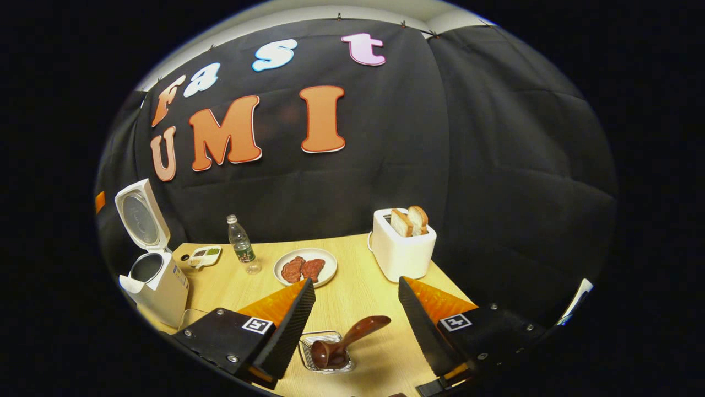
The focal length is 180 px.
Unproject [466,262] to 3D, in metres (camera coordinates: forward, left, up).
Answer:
(0.601, -0.489, -0.299)

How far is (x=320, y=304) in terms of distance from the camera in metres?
0.359

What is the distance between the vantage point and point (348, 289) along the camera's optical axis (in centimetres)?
41.1

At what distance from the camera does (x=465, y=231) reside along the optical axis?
2.039ft

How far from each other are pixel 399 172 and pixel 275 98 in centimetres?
59.2

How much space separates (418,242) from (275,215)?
22.00 inches

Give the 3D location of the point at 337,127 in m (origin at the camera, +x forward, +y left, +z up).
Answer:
(0.591, 0.059, 0.307)

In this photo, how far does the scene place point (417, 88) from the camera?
1.868 ft

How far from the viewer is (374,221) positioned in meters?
0.530

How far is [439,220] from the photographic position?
0.800m

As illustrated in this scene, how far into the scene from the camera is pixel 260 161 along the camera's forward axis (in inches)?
22.93

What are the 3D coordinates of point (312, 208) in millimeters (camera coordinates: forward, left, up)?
(685, 162, -32)

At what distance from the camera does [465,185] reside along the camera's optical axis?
2.010 feet

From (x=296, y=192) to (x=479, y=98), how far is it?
0.855 meters

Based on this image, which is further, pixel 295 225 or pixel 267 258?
pixel 295 225

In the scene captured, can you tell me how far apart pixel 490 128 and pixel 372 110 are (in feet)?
1.515

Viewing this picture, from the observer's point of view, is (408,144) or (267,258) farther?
(408,144)

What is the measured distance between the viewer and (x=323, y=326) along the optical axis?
290 mm

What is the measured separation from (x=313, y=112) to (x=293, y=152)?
184 millimetres

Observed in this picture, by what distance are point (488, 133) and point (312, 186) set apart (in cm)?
71.6
